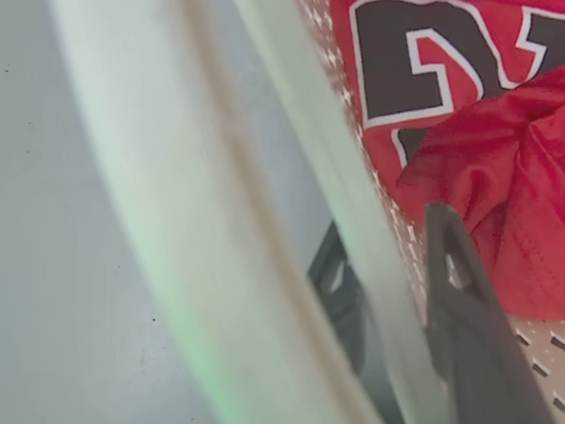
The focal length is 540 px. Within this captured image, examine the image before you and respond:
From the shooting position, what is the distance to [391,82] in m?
0.190

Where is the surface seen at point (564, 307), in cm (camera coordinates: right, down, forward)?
(10.0, 3.5, 18.0)

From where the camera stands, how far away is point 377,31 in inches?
7.62

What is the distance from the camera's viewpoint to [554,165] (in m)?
0.182

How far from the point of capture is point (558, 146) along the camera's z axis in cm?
18.5

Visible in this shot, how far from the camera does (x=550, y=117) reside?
186mm

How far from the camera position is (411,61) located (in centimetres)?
18.8

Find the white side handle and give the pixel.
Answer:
(147,136)

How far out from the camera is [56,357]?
316 millimetres

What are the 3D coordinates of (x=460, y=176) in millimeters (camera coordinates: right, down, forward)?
(65, -13, 192)

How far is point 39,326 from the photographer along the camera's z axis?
313 millimetres
